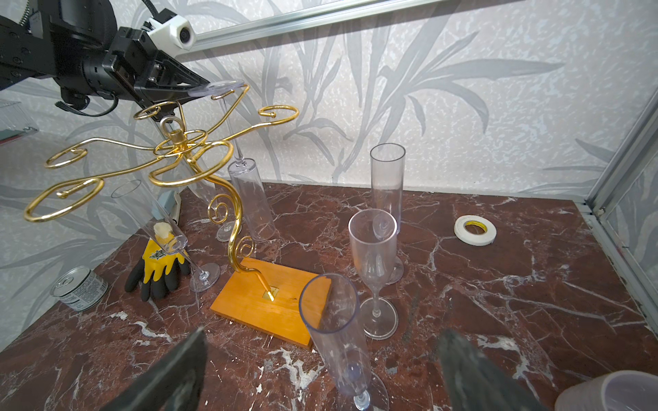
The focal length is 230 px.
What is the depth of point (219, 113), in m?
0.72
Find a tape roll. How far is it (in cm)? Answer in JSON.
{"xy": [483, 238], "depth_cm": 45.8}
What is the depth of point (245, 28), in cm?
51.4
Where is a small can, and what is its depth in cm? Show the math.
Position in the image: (78, 288)
Edges: (62, 275), (96, 302)
Size in pixels = √((96 - 62)² + (302 - 275)²) = 43 px
Real size ≈ 9.5 cm
Depth = focal length · real size / size in pixels = 230 · 9.5 / 43 = 50.8 cm
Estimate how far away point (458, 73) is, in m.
0.47
